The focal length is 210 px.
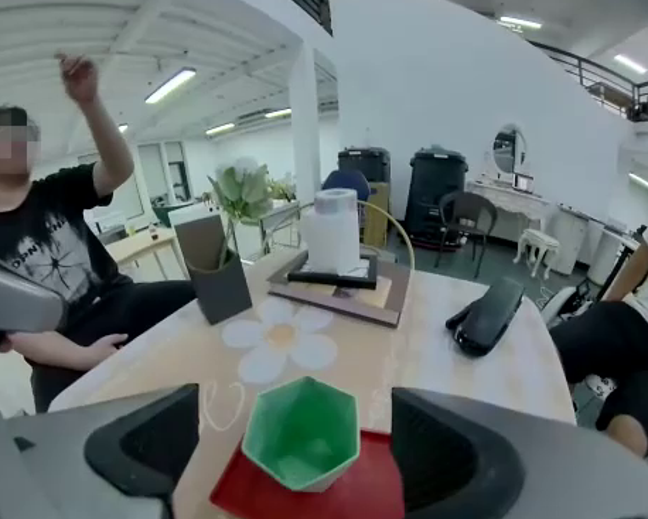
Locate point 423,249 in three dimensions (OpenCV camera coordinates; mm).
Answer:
(1046, -114, 2193)

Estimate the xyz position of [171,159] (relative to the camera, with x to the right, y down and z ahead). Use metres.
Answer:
(-3.187, -2.274, 3.743)

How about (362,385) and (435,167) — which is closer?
(362,385)

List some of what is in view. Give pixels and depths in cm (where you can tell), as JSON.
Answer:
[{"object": "cup", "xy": [303, 434], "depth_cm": 13.8}, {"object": "tray", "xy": [327, 514]}]

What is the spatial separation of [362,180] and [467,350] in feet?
5.674

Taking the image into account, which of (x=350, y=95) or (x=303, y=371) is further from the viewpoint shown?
(x=350, y=95)

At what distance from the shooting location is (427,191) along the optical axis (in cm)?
204.4

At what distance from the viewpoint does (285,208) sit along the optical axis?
213.8 cm

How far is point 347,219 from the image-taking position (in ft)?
1.080

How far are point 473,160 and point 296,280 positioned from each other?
291.2 centimetres

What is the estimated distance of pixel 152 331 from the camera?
0.910 feet

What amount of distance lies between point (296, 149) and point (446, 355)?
244.4 cm

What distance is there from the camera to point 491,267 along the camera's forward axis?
1.856 metres

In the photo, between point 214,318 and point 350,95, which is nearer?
point 214,318

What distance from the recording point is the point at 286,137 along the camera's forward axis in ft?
12.976

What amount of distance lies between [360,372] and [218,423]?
0.551ft

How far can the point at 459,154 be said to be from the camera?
1845 mm

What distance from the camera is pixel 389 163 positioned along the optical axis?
233.7 centimetres
